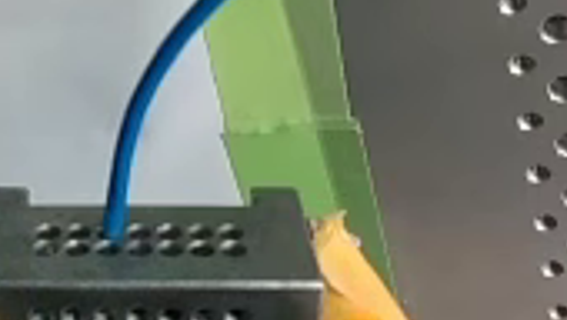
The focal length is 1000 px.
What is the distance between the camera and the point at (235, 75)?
~309 millimeters

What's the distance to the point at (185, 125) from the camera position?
~325 millimeters

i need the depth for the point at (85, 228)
~124 millimeters

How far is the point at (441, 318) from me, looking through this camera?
~366 millimeters

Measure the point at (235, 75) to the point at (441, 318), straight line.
~120 millimeters

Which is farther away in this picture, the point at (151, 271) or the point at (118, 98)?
the point at (118, 98)

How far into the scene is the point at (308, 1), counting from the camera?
~290 millimeters

